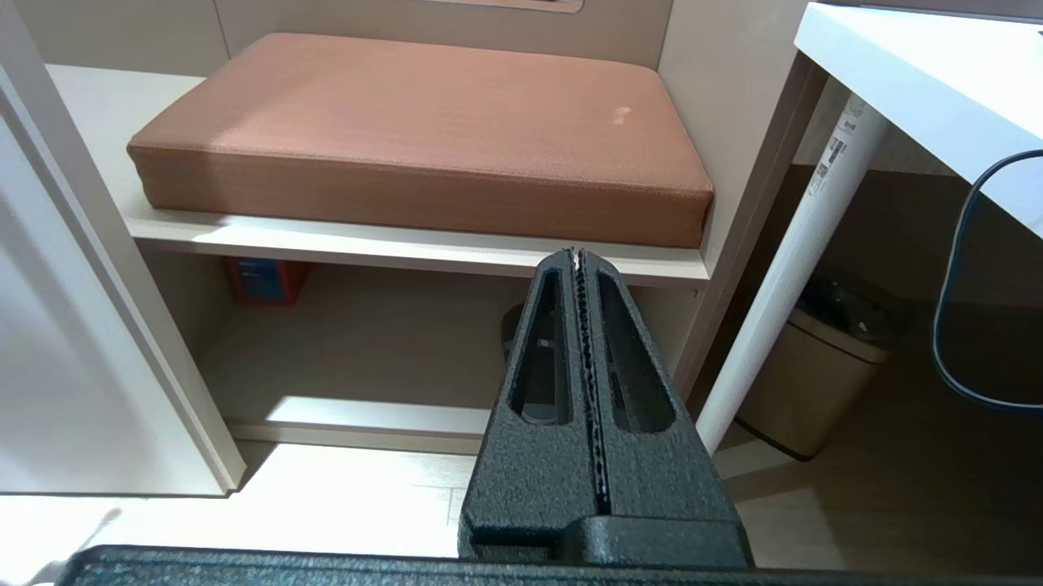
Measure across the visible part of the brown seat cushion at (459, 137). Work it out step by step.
Real span ~ 65.9 cm
Edges: (158, 115), (697, 155)
Span in the image = sqrt((697 - 158)**2 + (155 - 115)**2) = 540 px
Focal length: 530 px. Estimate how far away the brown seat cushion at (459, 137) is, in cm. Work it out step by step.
Depth = focal length * real span / span in the image = 530 * 65.9 / 540 = 64.7 cm
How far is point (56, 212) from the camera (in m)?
0.47
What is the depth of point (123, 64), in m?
0.94
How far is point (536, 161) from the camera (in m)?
0.61
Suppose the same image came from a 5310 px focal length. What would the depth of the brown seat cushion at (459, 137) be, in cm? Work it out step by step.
Depth = focal length * real span / span in the image = 5310 * 65.9 / 540 = 648.0 cm
